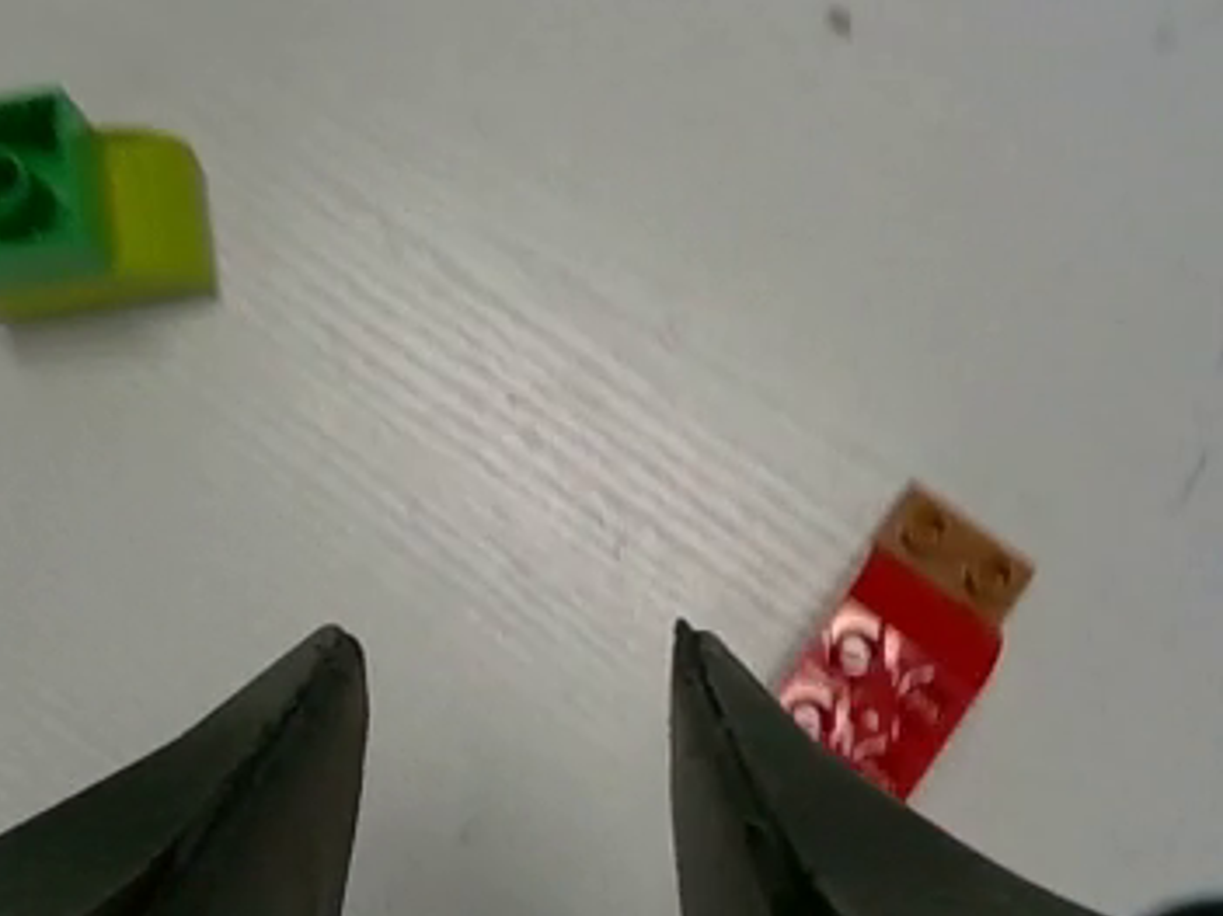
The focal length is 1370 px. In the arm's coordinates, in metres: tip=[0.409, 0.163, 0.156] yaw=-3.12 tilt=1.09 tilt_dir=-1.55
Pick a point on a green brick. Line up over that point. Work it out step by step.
Green brick: pixel (1, 168)
Going straight down, the gripper lands at: (541, 725)
Gap right in the picture ≈ -0.107 m
Gap up in the picture ≈ 0.104 m
Picture right, in the arm's axes = (cos(yaw), sin(yaw)) = (cos(-3.12), sin(-3.12)) = (-1.000, -0.022)
Picture up, in the arm's axes = (-sin(yaw), cos(yaw)) = (0.022, -1.000)
Move = gap right * picture right + gap up * picture up = -0.107 * (-1.000, -0.022) + 0.104 * (0.022, -1.000) = (0.109, -0.102) m
Goal = tip + move = (0.409, 0.163) + (0.109, -0.102) = (0.518, 0.061) m
Length of the move = sqrt(0.109^2 + (-0.102)^2) = 0.149 m
Lined up before moving (within 0.02 m)? 0.149 >= 0.02, so no
